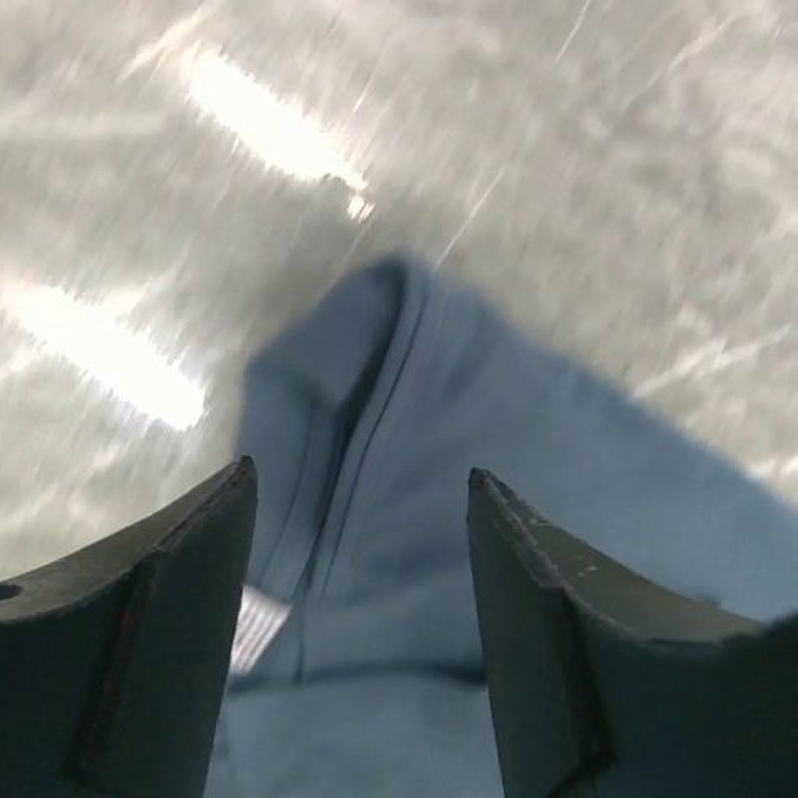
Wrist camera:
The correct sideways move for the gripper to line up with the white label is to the left.
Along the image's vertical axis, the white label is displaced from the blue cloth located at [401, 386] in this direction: down.
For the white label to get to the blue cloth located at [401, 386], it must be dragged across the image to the right.
